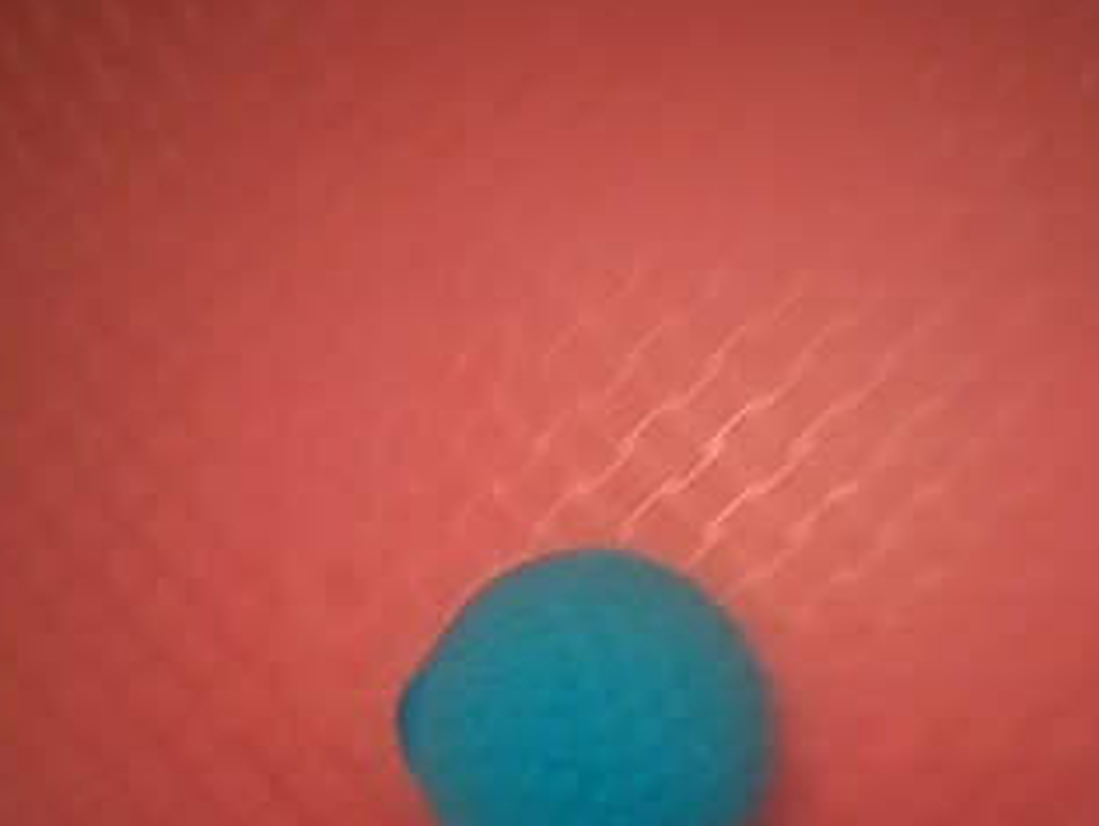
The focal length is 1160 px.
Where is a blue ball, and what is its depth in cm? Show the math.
Position in the image: (586, 726)
Edge pixels: (440, 819), (747, 651)
Size in pixels = sqrt((747 - 440)**2 + (819 - 651)**2) = 350 px
Real size ~ 3.9 cm
Depth = focal length * real size / size in pixels = 1160 * 3.9 / 350 = 12.9 cm
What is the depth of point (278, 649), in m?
0.158
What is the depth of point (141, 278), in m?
0.163
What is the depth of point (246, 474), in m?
0.160
